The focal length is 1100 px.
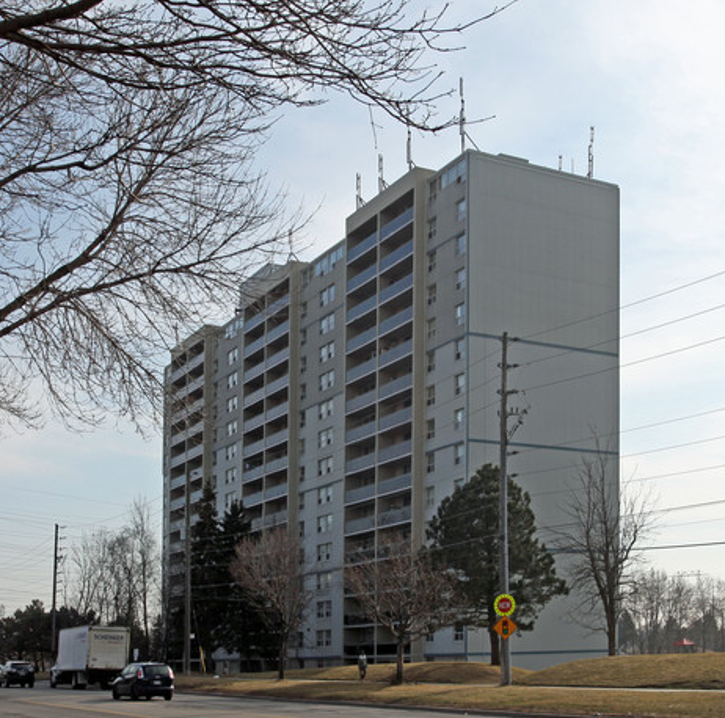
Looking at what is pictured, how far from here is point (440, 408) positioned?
6983cm

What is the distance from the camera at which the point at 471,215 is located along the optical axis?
68.2 metres

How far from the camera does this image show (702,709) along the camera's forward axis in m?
25.0

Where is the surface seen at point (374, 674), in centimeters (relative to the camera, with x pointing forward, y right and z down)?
(5370, 58, 1553)

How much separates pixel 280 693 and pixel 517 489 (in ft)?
51.6

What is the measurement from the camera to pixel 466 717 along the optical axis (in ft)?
94.8

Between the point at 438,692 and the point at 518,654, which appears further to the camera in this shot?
the point at 518,654

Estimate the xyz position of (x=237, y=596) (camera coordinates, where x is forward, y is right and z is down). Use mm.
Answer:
(78722, -8924, 17032)

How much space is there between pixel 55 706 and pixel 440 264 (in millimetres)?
41034

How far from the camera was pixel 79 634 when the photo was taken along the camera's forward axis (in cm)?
5880

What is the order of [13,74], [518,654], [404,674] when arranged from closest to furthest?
[13,74] → [404,674] → [518,654]

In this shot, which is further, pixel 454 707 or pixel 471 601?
pixel 471 601

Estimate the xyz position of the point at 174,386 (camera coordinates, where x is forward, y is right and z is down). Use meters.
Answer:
(12.85, -2.18, 0.32)

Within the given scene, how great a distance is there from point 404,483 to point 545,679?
30063mm

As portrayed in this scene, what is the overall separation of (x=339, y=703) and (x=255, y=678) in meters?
25.3

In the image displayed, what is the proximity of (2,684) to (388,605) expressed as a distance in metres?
32.3

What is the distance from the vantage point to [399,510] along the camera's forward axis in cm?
7179

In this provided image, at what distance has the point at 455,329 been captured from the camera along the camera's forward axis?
69264mm

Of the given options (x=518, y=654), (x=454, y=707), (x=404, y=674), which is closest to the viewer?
(x=454, y=707)

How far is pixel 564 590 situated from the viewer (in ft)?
182

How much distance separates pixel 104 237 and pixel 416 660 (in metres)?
59.3

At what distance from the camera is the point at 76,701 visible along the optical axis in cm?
4130
